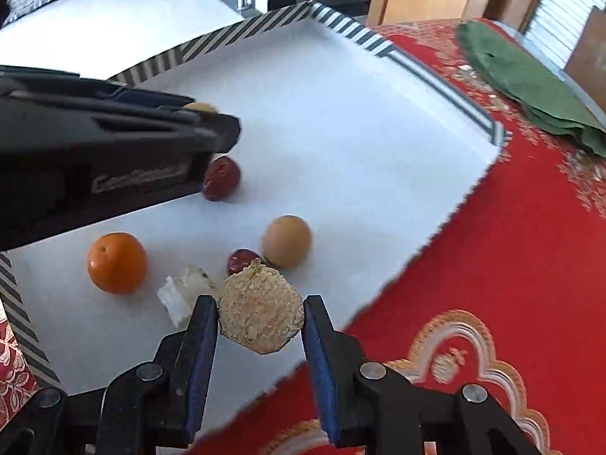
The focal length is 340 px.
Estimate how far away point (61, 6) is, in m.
2.044
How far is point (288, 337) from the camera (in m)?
0.108
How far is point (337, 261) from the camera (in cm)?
18.7
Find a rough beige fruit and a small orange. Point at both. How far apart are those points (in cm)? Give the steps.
Rough beige fruit: pixel (260, 310), depth ≈ 11.2 cm
Small orange: pixel (116, 257), depth ≈ 15.9 cm
Offset across the image ≈ 7.1 cm
Depth offset = 15.9 − 11.2 = 4.7 cm
Distance = √(offset across the image² + depth offset²) = √(7.1² + 4.7²) = 8.5 cm
